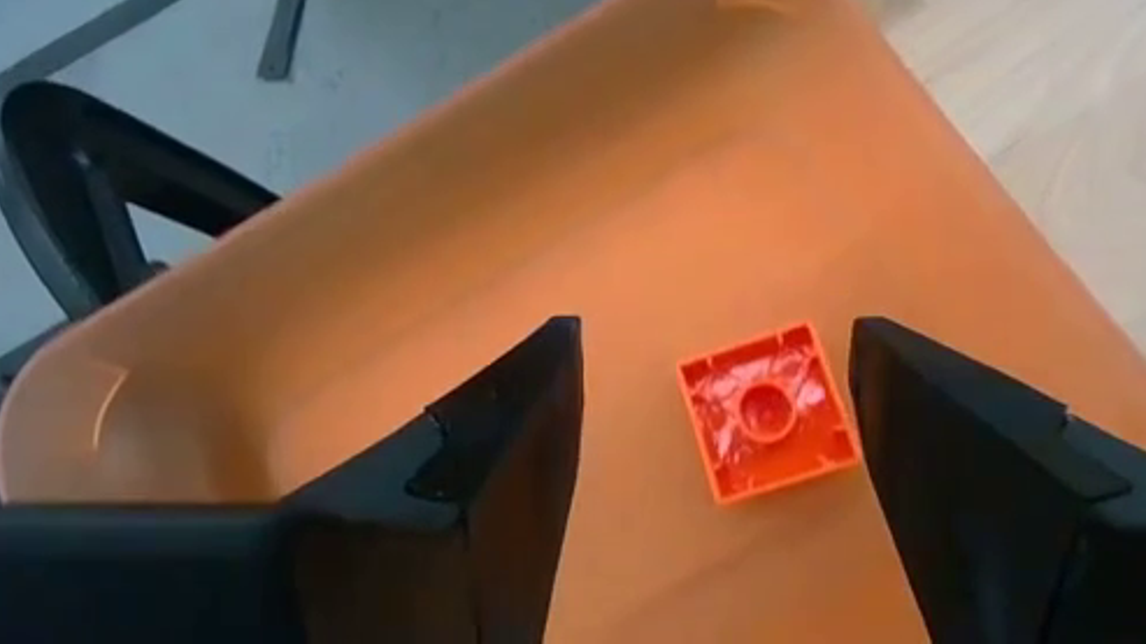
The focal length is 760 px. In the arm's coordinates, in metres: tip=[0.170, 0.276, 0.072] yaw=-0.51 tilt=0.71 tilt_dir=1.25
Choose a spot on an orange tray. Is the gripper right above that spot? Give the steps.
Orange tray: at (591, 110)
Spot straight below the gripper: (739, 417)
Error right in the picture ≈ -0.031 m
Error up in the picture ≈ 0.070 m
Picture right, in the arm's axes = (cos(yaw), sin(yaw)) = (cos(-0.51), sin(-0.51)) = (0.873, -0.488)
Picture up, in the arm's axes = (-sin(yaw), cos(yaw)) = (0.488, 0.873)
Move = error right × picture right + error up × picture up = -0.031 × (0.873, -0.488) + 0.070 × (0.488, 0.873) = (0.007, 0.076) m
Goal = tip + move = (0.170, 0.276) + (0.007, 0.076) = (0.177, 0.352) m
Length of the move = √(0.007² + 0.076²) = 0.076 m
Lined up (within 0.02 m)? 0.076 ≥ 0.02, so no
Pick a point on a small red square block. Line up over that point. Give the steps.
Small red square block: at (763, 414)
Spot straight below the gripper: (739, 417)
Error right in the picture ≈ 0.005 m
Error up in the picture ≈ 0.001 m
Picture right, in the arm's axes = (cos(yaw), sin(yaw)) = (cos(-0.51), sin(-0.51)) = (0.873, -0.488)
Picture up, in the arm's axes = (-sin(yaw), cos(yaw)) = (0.488, 0.873)
Move = error right × picture right + error up × picture up = 0.005 × (0.873, -0.488) + 0.001 × (0.488, 0.873) = (0.005, -0.002) m
Goal = tip + move = (0.170, 0.276) + (0.005, -0.002) = (0.175, 0.274) m
Length of the move = √(0.005² + (-0.002)²) = 0.005 m
Lined up before moving (within 0.02 m)? 0.005 < 0.02, so yes
